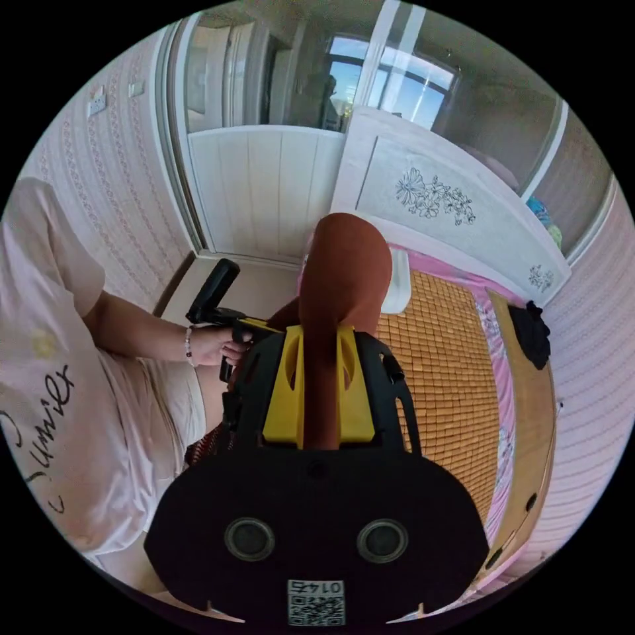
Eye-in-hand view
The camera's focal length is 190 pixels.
<question>the spot at 469,287 or the spot at 454,340 nearer to camera
Answer in a sentence.</question>
<answer>The closer one is the spot at 454,340.</answer>
<question>How far apart, point to point, are the spot at 442,213 and the spot at 462,444? Tell me briefly.</question>
<answer>Close to 95.2 centimetres.</answer>
<question>Find the depth of the spot at 442,213. Tell me briefly.</question>
<answer>65.9 centimetres from the camera.</answer>
